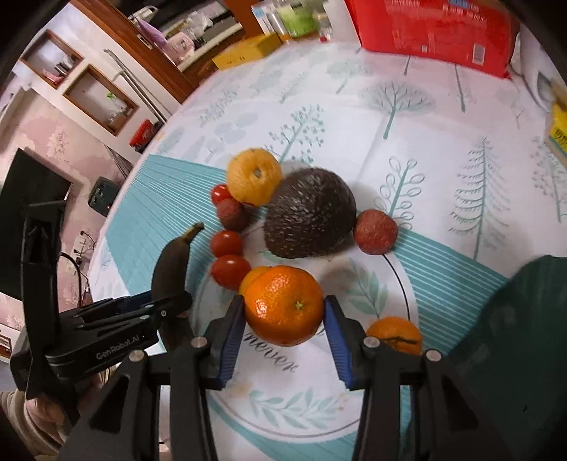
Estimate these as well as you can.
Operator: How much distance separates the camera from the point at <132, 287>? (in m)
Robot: 0.263 m.
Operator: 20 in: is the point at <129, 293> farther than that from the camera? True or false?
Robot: False.
